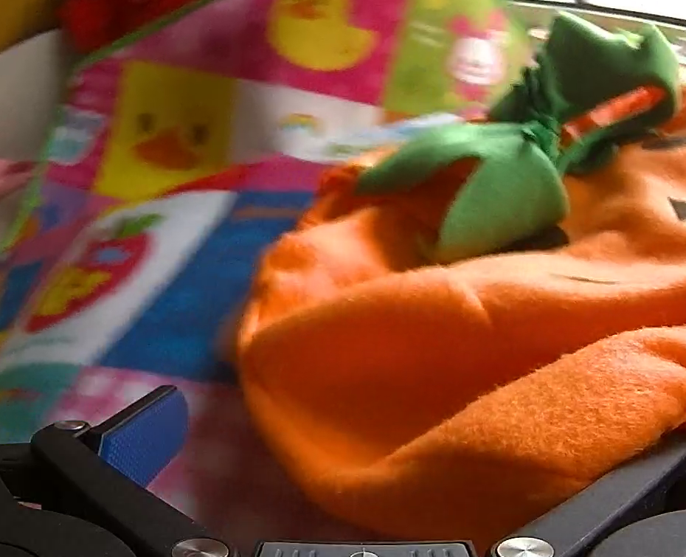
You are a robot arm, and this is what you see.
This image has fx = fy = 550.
Which is more close to camera, the spot at pixel (x=156, y=263) or the spot at pixel (x=369, y=99)?

the spot at pixel (x=156, y=263)

Is the separation between the spot at pixel (x=166, y=225) and the camera under 900 mm? Answer yes or no.

yes

Checking: how far is the bright patchwork play mat at (x=183, y=243) from my camera right now? Roughly is fine.

390 mm

So how much further back is the spot at pixel (x=60, y=90) than the spot at pixel (x=132, y=329), then? Roughly is fine.

764 mm

I'd like the distance from the camera to the spot at pixel (x=217, y=432). Roughly is fine.

228 mm

What's the camera depth reading for the spot at pixel (x=229, y=27)? Roughly is fine.

647 mm

